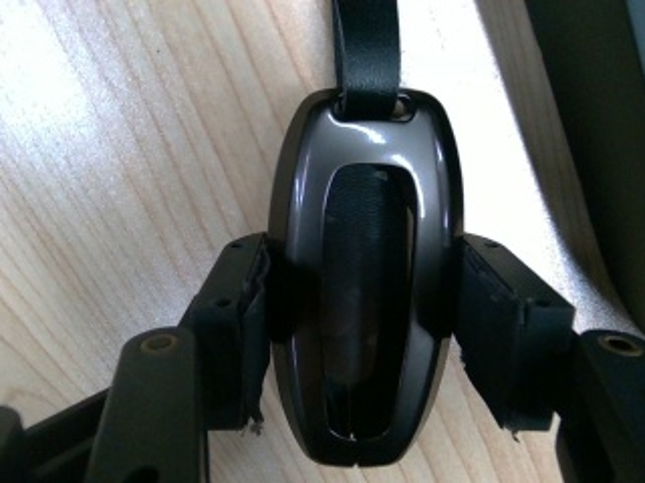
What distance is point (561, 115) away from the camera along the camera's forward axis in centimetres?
9.7

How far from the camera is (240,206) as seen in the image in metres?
0.10

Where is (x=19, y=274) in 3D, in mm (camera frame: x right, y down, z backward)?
(-75, 8, -108)

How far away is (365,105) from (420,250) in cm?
2.7

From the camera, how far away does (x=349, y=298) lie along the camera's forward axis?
8.3cm

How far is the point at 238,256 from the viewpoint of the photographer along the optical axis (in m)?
0.08

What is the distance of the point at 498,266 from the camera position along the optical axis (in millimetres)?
76

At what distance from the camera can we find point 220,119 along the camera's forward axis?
0.10 meters

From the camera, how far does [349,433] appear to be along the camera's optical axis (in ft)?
0.29

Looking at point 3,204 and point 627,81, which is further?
point 3,204

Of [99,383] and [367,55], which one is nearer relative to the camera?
[367,55]

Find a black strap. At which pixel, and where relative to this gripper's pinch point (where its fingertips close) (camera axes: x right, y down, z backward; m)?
(365, 39), offset (-0.002, -0.039, 0.043)

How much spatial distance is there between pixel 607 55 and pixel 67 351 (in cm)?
13.6

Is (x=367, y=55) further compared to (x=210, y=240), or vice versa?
(x=210, y=240)

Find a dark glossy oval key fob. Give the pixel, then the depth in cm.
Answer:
(363, 172), 7.8 cm

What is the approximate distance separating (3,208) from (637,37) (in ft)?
0.43

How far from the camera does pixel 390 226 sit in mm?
81

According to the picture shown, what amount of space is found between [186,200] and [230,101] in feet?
0.08

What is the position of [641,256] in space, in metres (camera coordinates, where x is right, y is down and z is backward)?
(0.067, 0.003, -0.091)
